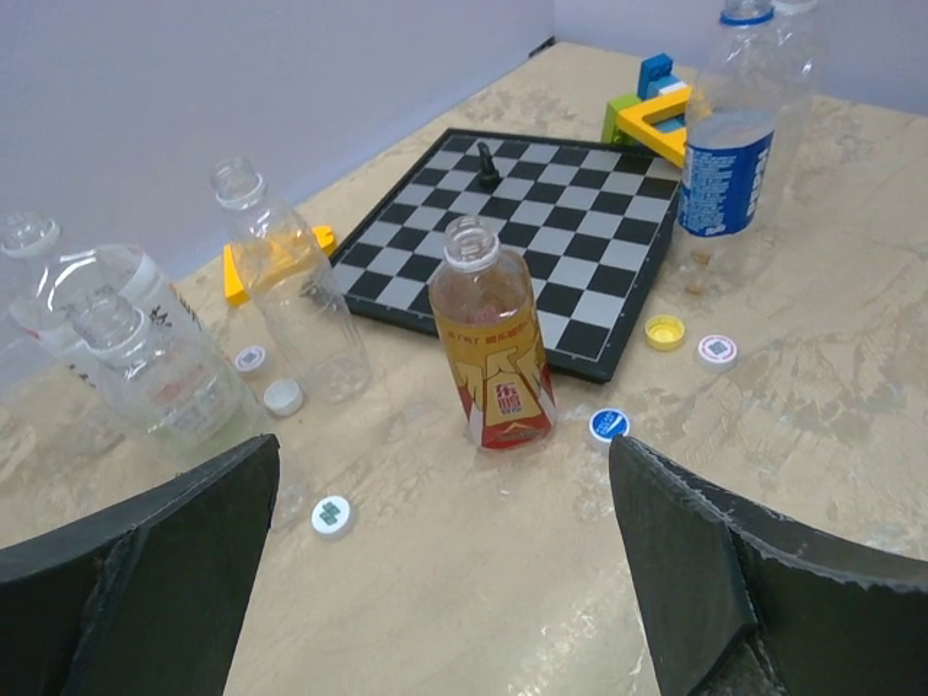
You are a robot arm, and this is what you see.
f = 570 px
<question>Imagine showing someone this image flipped left-to-right; which object would they see farther left, the yellow cap at x=664, y=329 or the amber-brown bottle at x=482, y=296?</question>
<answer>the yellow cap</answer>
<question>If a robot wrongly reported which side of the amber-brown bottle at x=482, y=296 the yellow cap at x=664, y=329 is on, what did it report, right or left?</question>
<answer>left</answer>
<question>If a depth image from this camera shows near things brighter, would the amber-brown bottle at x=482, y=296 appear brighter than the yellow cap at x=664, y=329?</question>
<answer>yes</answer>
<question>Scanning the photo from top to bottom, which of the white cap at x=334, y=515 or the amber-brown bottle at x=482, y=296 would you reach first?</question>
<answer>the amber-brown bottle</answer>
